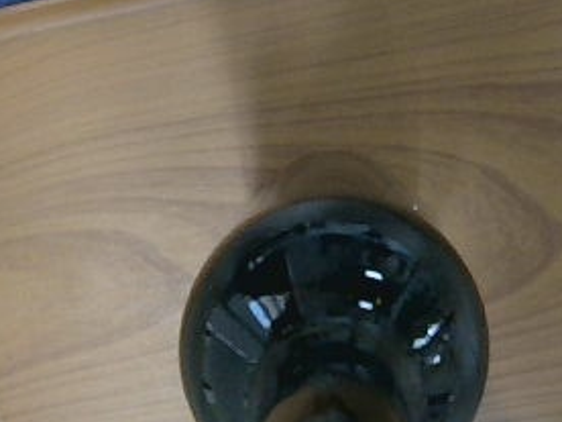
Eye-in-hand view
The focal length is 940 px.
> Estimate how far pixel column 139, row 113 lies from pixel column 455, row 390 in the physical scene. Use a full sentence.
distance from pixel column 455, row 390 to pixel column 139, row 113 is roughly 20.2 cm
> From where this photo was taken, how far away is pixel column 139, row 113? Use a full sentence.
Seen from the camera, pixel column 139, row 113 lies at a depth of 36.9 cm.
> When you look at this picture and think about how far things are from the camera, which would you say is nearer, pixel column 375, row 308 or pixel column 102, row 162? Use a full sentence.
Of pixel column 375, row 308 and pixel column 102, row 162, nearest the camera position is pixel column 375, row 308.
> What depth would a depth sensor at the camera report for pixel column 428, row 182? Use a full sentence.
The distance between the lens and pixel column 428, row 182 is 36.5 cm.
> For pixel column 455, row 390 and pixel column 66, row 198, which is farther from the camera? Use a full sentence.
Depth comparison of pixel column 455, row 390 and pixel column 66, row 198: the farther is pixel column 66, row 198.
